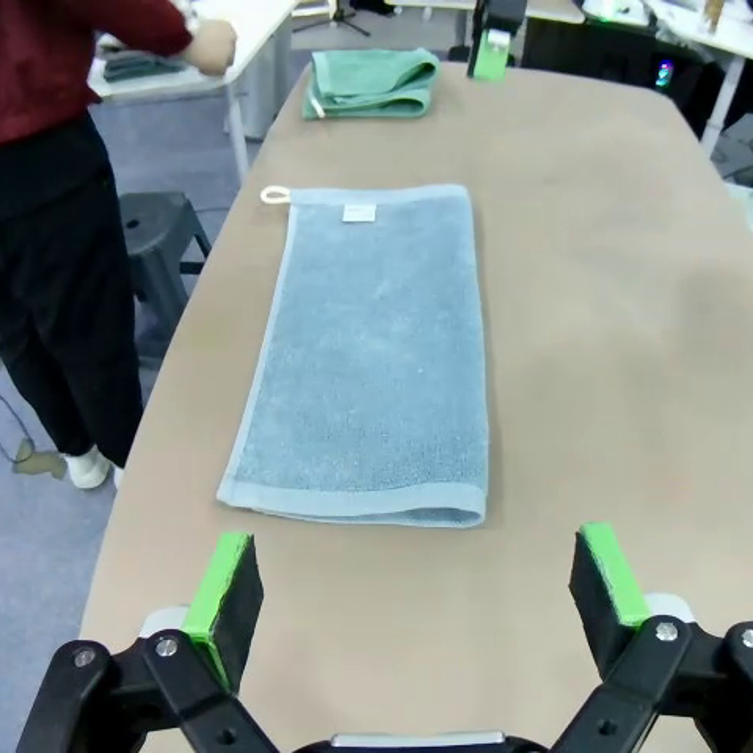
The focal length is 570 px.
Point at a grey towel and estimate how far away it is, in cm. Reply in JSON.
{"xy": [371, 353], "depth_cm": 44.7}
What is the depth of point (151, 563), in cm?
33.9
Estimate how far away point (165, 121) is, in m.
2.421
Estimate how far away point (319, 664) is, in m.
0.309
